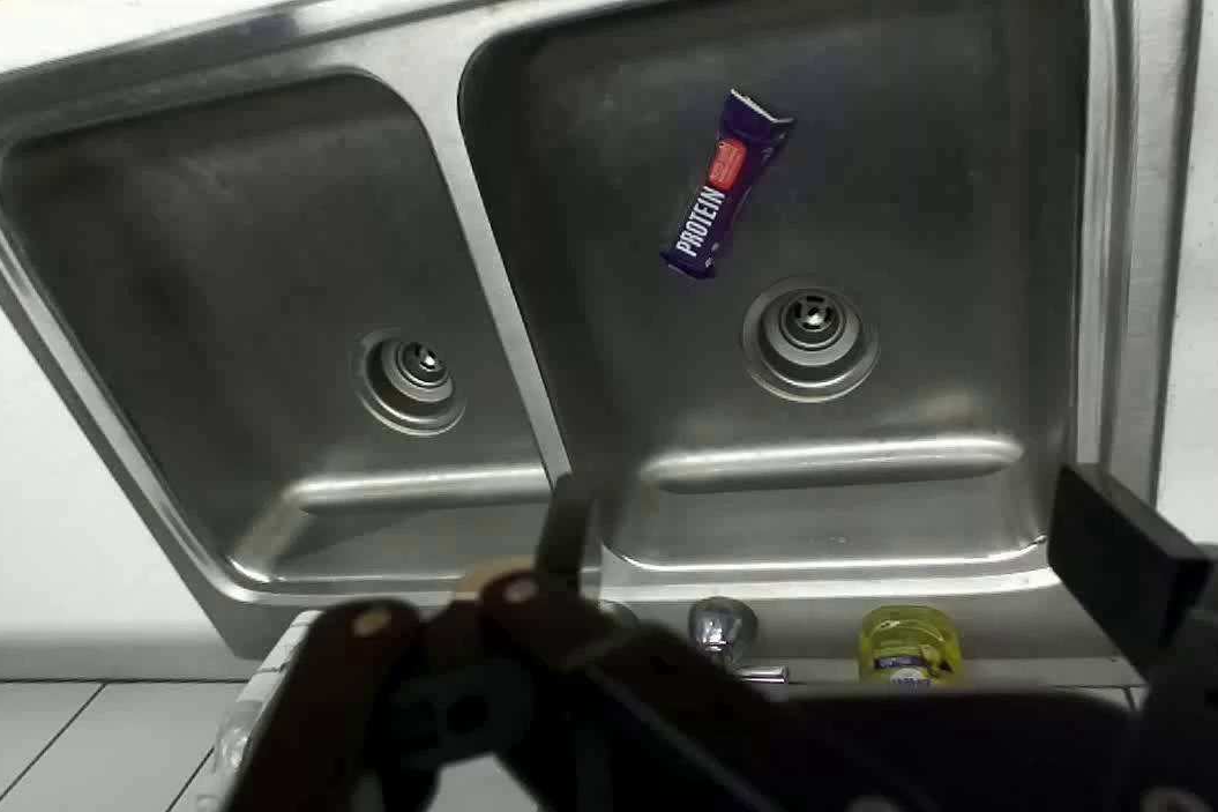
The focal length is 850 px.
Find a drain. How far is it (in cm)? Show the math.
Pixel: (811, 348)
Edges: (742, 341), (876, 341)
Apparent span = 876 − 742 = 134 px
True span ≈ 10.7 cm
Depth = focal length × true span ÷ apparent span = 850 × 10.7 ÷ 134 = 67.9 cm
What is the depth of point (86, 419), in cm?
71.1
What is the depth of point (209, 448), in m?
0.800
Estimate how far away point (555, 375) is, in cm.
62.4
